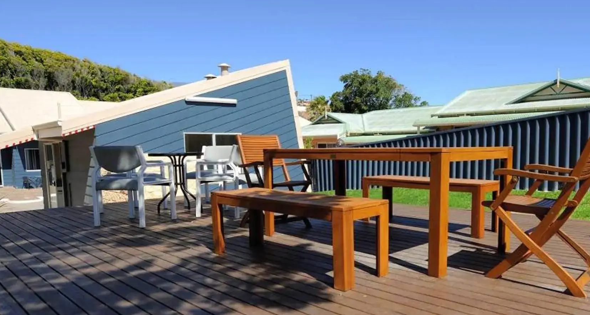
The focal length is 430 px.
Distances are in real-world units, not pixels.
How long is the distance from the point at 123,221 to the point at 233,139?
4.93m

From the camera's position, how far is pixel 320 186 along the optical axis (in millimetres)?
12554

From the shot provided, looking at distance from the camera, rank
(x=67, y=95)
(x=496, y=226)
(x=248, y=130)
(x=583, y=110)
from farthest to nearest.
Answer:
1. (x=67, y=95)
2. (x=248, y=130)
3. (x=583, y=110)
4. (x=496, y=226)

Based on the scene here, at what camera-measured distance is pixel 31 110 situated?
22.3 m

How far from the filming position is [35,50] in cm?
3591

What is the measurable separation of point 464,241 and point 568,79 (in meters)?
16.3

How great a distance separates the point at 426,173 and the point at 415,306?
6.71m

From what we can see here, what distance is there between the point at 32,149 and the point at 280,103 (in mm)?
14938

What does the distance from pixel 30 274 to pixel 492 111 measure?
684 inches

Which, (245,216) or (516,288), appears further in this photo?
(245,216)

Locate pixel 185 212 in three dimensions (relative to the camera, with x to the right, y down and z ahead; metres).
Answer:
(-1.54, 0.82, 6.57)

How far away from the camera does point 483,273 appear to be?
9.56 feet

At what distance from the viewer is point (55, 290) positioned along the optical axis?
122 inches

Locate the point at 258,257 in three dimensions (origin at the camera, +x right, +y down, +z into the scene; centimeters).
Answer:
(-28, 85, 367)

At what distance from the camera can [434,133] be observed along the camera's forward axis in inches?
369

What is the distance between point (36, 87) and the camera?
111 feet

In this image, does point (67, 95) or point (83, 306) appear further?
point (67, 95)

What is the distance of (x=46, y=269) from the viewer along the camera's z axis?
369 centimetres

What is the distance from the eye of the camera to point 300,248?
154 inches

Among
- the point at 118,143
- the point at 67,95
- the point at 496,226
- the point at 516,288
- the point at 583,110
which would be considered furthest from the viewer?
the point at 67,95

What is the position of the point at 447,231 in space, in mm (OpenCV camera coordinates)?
(1250, 600, 3292)

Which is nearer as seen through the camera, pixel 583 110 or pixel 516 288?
pixel 516 288

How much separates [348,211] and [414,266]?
93 cm
